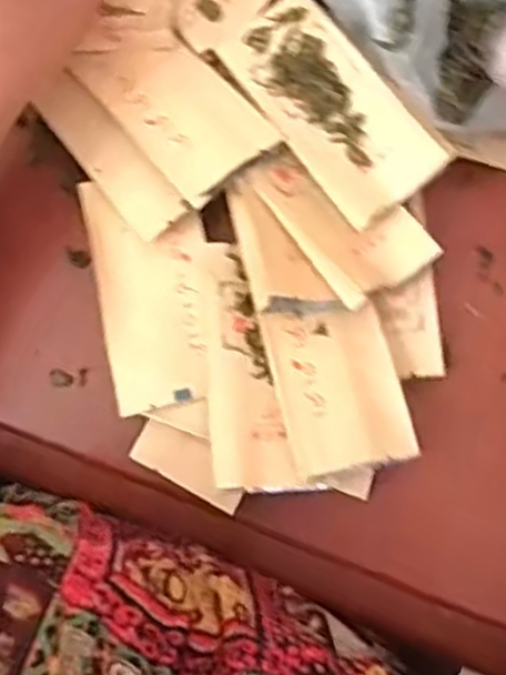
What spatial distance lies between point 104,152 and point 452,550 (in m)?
0.241

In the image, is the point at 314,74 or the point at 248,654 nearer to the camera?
the point at 248,654

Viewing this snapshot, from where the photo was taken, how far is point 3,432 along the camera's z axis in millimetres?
395

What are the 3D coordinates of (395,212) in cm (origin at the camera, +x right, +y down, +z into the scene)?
(6.3, -5.6, 35.5)

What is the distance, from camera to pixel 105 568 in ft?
0.989

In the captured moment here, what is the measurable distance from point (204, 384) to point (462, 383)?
0.393 feet

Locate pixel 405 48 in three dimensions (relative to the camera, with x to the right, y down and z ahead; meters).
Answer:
(0.065, -0.123, 0.332)

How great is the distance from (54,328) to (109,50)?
13.5 cm

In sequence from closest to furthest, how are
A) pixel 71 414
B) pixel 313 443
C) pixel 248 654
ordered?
pixel 248 654 → pixel 313 443 → pixel 71 414

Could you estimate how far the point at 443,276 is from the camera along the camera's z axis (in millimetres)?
392

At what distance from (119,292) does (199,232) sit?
0.152 feet

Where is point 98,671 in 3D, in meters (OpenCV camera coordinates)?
(-0.047, 0.098, 0.265)

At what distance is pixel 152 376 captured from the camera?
1.186 feet

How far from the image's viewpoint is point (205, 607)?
1.077 ft

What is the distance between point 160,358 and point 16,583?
0.121 m

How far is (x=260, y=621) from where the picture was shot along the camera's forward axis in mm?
319

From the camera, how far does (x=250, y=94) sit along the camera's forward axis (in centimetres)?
36.0

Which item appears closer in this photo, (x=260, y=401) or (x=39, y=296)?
(x=260, y=401)

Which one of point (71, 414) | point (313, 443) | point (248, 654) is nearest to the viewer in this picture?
point (248, 654)

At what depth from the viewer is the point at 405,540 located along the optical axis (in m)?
0.385

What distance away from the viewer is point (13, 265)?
0.394m

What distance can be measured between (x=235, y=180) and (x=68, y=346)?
0.375ft
